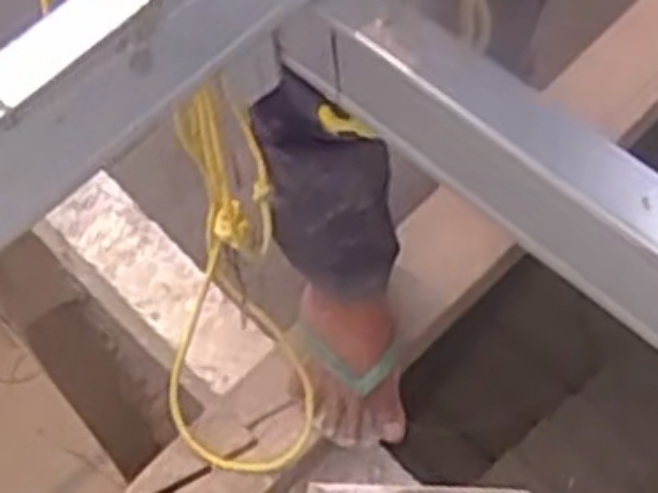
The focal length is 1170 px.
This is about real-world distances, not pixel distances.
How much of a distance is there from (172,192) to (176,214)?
3.3 centimetres

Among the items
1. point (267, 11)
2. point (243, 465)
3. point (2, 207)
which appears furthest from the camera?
point (243, 465)

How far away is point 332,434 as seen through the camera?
4.195 ft

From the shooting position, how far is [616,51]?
56.78 inches

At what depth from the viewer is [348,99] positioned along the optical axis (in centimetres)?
65.1

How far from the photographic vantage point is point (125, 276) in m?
1.447

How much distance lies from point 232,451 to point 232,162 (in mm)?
376

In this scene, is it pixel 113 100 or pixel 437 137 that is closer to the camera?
pixel 113 100

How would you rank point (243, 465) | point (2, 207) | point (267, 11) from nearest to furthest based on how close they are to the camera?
1. point (2, 207)
2. point (267, 11)
3. point (243, 465)

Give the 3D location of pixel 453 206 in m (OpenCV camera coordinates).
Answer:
(0.145, -0.047, 1.366)

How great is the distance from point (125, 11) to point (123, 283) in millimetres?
942

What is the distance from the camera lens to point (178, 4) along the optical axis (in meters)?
0.550

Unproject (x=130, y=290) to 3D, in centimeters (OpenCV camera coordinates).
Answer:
(-24.5, 5.4, 144.1)

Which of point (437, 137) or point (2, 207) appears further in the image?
point (437, 137)

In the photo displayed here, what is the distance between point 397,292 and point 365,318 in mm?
79

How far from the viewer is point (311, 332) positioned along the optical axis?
4.258ft

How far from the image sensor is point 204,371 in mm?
1406

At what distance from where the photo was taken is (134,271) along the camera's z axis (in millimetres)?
1446

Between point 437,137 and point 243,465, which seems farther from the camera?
point 243,465

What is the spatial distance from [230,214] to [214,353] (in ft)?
1.443

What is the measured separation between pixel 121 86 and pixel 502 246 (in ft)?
2.884

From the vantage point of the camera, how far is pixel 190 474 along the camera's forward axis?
4.165 feet

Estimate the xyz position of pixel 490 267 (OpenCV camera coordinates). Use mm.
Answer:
(188, 24, 1372)
